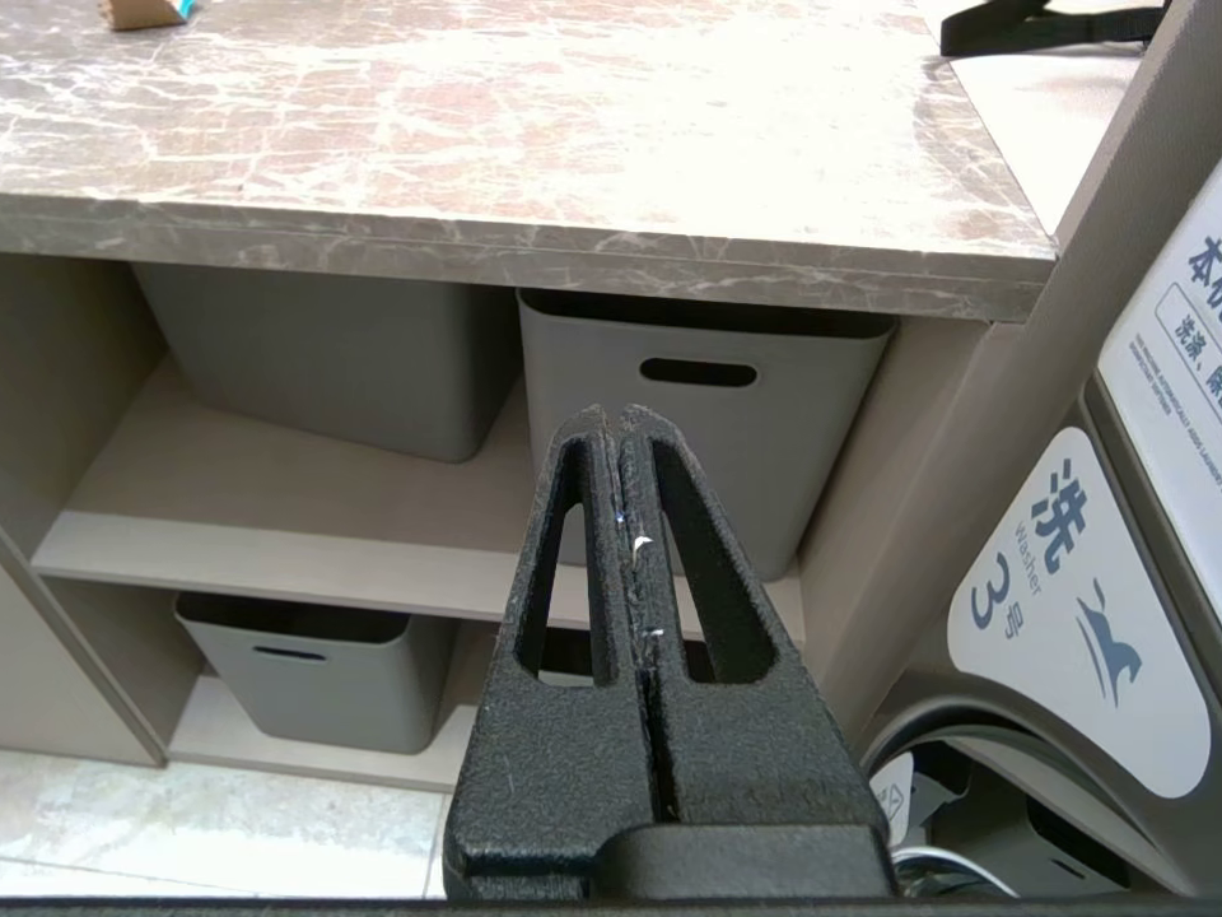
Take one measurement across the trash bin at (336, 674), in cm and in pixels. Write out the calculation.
Real size ~ 27.0 cm
Opposite edges: (209, 660), (441, 687)
Apparent size = sqrt((441 - 209)**2 + (687 - 660)**2) = 234 px
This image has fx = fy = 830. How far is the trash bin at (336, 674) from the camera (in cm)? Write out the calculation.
Depth = focal length * real size / apparent size = 830 * 27.0 / 234 = 95.8 cm
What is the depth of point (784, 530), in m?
0.706
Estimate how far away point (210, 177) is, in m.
0.434
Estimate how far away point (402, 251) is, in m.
0.422
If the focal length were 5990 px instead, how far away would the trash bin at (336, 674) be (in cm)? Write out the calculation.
Depth = focal length * real size / apparent size = 5990 * 27.0 / 234 = 691.2 cm
